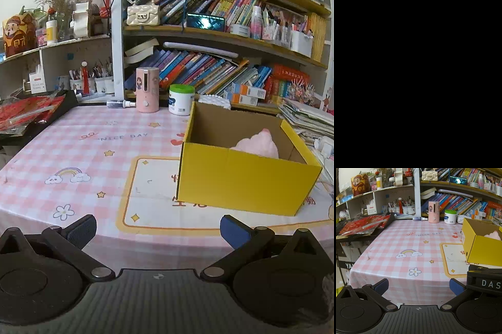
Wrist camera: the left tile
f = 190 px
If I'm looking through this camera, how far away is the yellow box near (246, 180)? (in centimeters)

28.4 cm

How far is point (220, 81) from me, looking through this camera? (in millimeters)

755 mm

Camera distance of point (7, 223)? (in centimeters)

29.1 cm

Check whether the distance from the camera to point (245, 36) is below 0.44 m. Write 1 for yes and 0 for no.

0

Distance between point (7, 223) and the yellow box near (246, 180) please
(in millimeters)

473 mm

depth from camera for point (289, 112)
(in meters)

0.621 m

